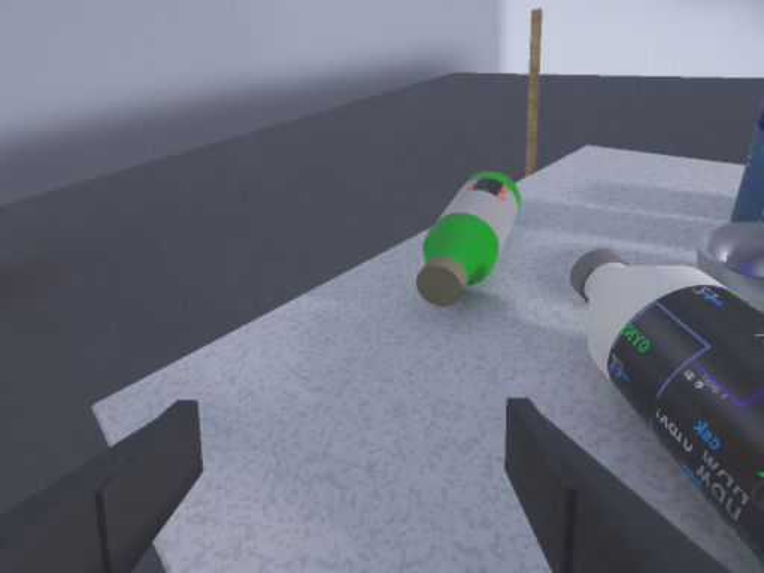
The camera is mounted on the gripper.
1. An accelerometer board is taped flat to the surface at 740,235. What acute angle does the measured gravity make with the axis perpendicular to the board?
78 deg
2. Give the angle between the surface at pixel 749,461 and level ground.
61 deg
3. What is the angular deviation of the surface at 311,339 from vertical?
90 deg
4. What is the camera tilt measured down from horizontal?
32 deg
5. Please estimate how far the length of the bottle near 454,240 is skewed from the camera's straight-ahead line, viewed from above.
29 deg
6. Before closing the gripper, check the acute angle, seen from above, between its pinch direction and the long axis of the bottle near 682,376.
82 deg
